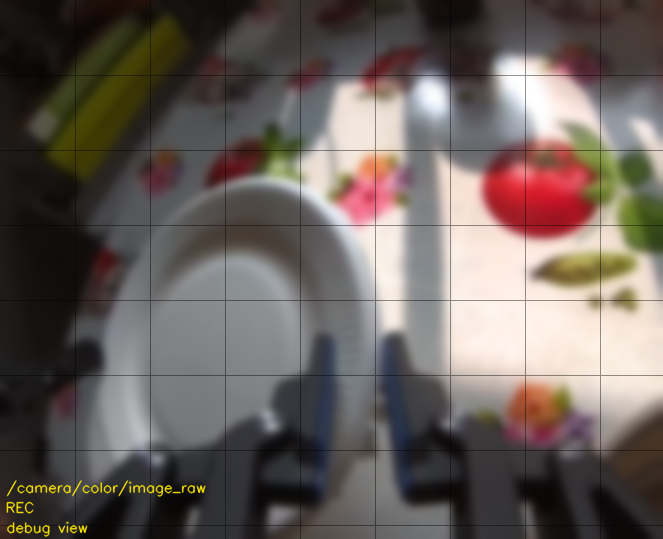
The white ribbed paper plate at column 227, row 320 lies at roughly 17.6 centimetres from the camera.
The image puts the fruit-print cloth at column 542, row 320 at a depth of 16.0 centimetres.
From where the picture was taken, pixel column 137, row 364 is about 19.4 centimetres away.
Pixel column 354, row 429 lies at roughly 11.6 centimetres from the camera.
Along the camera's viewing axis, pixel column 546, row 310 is 16.1 centimetres out.
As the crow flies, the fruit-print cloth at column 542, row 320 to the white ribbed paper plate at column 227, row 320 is 14.7 centimetres.
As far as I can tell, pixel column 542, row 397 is 14.5 centimetres from the camera.
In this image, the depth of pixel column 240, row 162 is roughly 32.5 centimetres.
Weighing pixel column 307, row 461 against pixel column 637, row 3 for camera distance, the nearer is pixel column 307, row 461.
